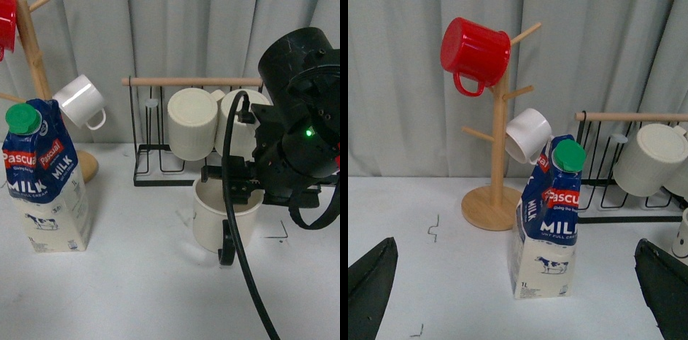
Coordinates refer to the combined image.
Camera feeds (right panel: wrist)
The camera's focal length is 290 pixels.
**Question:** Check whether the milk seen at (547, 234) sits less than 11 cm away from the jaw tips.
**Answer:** No.

